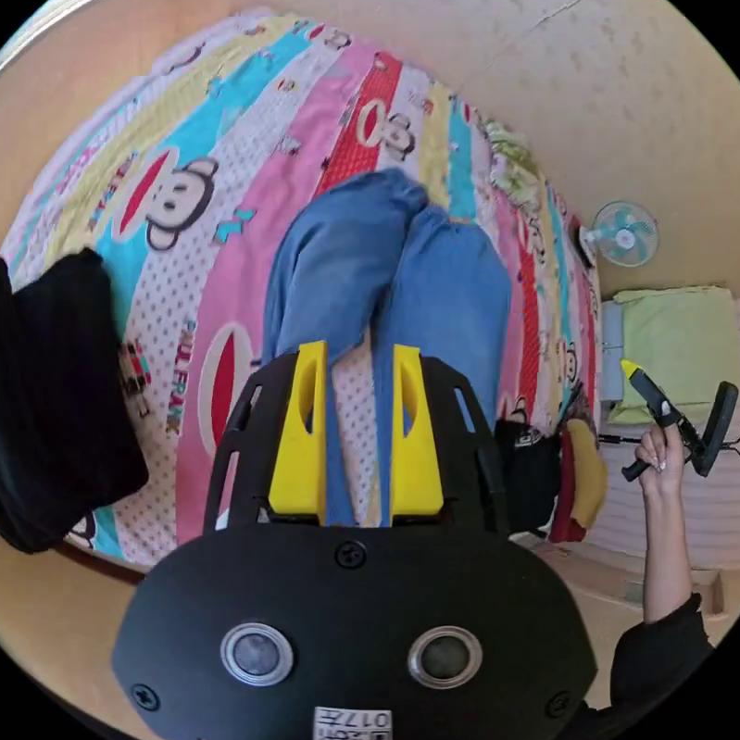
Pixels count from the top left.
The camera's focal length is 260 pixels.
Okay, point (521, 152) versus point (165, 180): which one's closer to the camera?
Point (165, 180)

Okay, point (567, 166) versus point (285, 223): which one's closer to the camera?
Point (285, 223)

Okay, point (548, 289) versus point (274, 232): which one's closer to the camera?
Point (274, 232)

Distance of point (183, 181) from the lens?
~0.304 m

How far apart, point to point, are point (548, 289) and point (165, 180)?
~1.128 m

